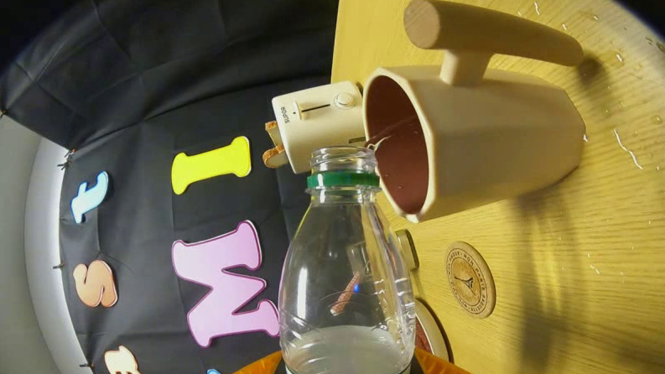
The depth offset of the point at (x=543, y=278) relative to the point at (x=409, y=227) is -26.9 centimeters.
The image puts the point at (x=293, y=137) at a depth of 42.7 centimeters.
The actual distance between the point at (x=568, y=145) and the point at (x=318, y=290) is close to 13.5 centimeters.
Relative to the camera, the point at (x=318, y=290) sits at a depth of 9.2 centimeters.
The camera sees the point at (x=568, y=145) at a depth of 9.3 centimeters.
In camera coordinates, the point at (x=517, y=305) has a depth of 17.6 centimeters.
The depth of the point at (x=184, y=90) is 88.9 centimeters.
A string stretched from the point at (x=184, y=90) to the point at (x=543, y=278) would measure 115.9 centimeters.
